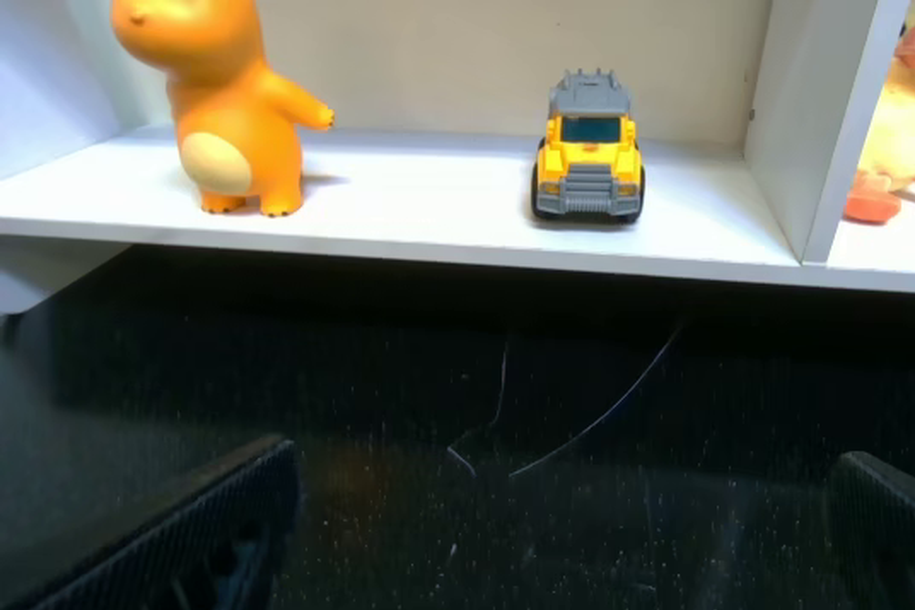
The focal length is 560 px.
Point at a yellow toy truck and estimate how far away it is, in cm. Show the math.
Pixel: (589, 170)
Edges: (541, 142), (638, 148)
Span in the image = sqrt((638 - 541)**2 + (148 - 142)**2) = 97 px
Real span ~ 5.3 cm
Distance = focal length * real span / span in the image = 560 * 5.3 / 97 = 30.6 cm
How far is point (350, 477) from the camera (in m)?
0.285
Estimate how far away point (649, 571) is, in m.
0.242
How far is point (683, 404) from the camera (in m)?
0.329
